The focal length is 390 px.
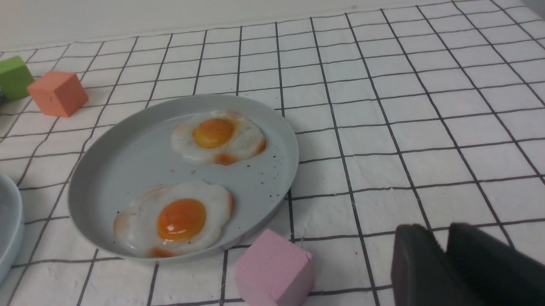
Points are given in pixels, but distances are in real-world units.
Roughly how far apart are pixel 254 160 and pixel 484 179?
18.2 centimetres

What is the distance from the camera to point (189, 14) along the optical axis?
1.761ft

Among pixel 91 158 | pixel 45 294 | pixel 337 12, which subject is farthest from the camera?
pixel 337 12

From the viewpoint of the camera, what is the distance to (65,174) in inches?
13.82

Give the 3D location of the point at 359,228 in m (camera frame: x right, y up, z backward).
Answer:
(0.056, -0.049, -0.273)

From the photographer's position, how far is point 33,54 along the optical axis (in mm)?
548

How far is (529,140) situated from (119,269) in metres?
0.333

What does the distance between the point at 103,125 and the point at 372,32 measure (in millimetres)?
329

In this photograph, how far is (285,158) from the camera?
0.330 m

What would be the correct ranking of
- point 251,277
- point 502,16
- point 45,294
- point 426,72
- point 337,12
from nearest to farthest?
point 251,277
point 45,294
point 426,72
point 502,16
point 337,12

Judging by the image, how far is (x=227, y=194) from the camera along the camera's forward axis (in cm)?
30.2

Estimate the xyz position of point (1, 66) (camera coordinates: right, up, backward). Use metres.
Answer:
(-0.321, 0.108, -0.444)

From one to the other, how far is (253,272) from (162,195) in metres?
0.129

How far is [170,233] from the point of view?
27.6cm

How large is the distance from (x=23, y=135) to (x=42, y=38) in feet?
0.730

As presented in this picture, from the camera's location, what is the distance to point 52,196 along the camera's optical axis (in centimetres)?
33.2

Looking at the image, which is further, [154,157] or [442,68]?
[442,68]

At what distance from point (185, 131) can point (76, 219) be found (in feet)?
0.399

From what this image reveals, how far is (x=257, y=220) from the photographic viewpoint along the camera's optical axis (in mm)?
288

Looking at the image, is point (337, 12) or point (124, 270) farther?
point (337, 12)

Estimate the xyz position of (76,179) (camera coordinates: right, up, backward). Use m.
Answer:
(-0.167, -0.016, -0.317)

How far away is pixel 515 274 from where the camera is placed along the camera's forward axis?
84 millimetres

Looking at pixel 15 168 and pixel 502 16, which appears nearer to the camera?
pixel 15 168
